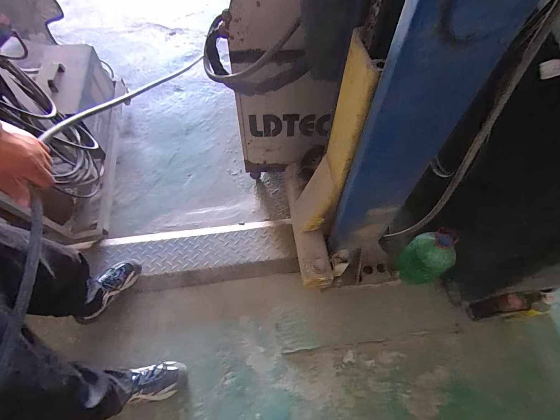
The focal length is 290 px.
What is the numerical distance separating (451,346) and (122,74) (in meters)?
2.452

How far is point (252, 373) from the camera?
1029 millimetres

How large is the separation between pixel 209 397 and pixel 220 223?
2.238 ft

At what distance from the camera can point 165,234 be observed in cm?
131.1

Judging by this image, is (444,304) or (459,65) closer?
(459,65)

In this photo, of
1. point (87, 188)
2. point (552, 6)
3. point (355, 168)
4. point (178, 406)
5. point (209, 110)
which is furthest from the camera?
point (209, 110)

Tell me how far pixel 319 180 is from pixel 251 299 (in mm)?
554

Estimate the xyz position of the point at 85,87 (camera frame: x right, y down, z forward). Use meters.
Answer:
(-0.932, -0.589, 1.379)

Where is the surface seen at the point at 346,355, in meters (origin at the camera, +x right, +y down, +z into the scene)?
(0.249, 0.543, 1.079)

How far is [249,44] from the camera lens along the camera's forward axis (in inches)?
37.41

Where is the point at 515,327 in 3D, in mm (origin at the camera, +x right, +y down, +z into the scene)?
(987, 495, 1208)

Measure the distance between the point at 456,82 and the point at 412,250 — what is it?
71.7 cm

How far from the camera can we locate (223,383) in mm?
1010

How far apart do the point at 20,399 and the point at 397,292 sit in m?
1.145

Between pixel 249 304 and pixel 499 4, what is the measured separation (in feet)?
3.595

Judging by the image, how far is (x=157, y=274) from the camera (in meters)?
1.182

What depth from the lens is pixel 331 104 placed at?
3.399ft

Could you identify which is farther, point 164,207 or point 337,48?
point 164,207

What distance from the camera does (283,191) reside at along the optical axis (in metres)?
1.471

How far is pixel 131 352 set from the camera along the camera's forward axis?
41.60 inches

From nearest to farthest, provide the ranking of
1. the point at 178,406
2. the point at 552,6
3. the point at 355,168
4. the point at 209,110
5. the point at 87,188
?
the point at 552,6 → the point at 355,168 → the point at 178,406 → the point at 87,188 → the point at 209,110

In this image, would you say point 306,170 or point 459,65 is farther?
point 306,170

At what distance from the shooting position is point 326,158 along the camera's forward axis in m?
0.914
